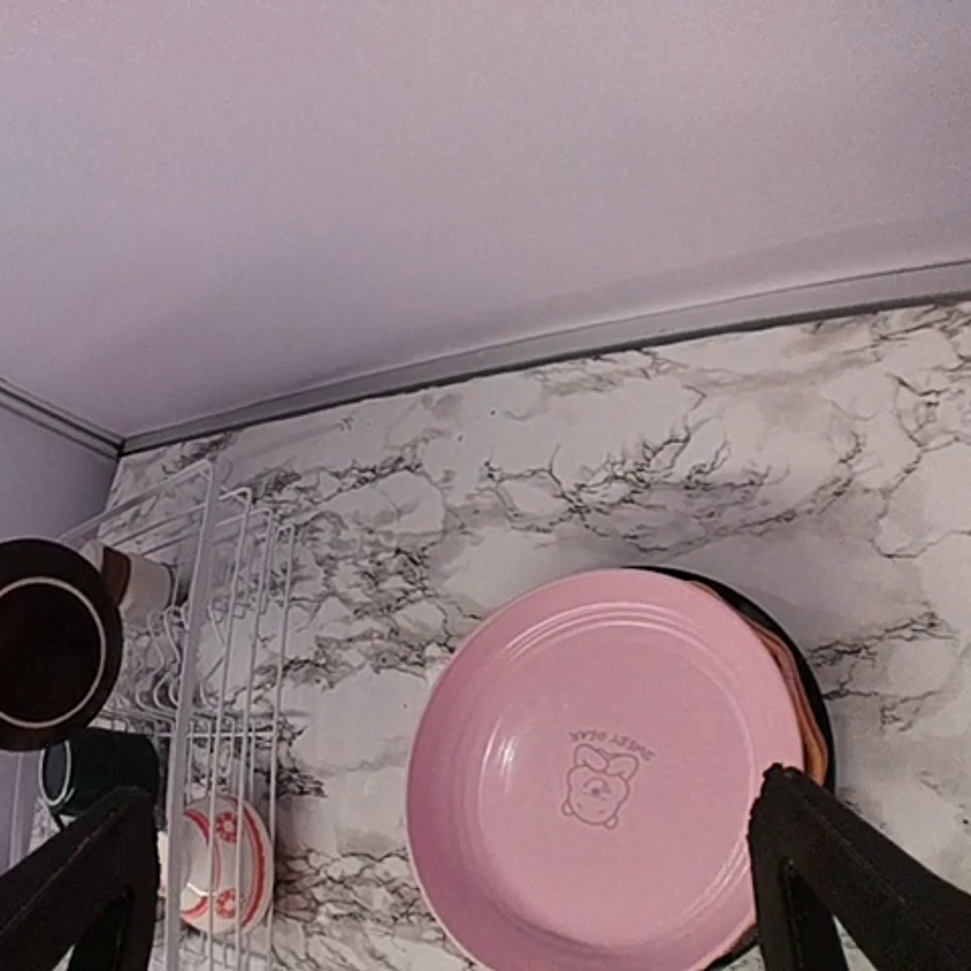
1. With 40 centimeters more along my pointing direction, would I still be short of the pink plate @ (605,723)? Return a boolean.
False
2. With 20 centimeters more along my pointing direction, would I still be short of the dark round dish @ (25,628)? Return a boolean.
True
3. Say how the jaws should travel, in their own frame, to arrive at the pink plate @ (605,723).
Using the gripper's own axes, the move from the fingertips to the pink plate @ (605,723) is 7 centimeters to the right, 15 centimeters down and 16 centimeters forward.
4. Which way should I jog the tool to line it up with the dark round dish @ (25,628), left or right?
Pretty sure it's left.
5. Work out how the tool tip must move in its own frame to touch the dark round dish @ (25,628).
The gripper should go 29 centimeters to the left, 19 centimeters down and 27 centimeters forward.
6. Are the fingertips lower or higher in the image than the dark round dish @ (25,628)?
In the image, the fingertips appear lower than the dark round dish @ (25,628).
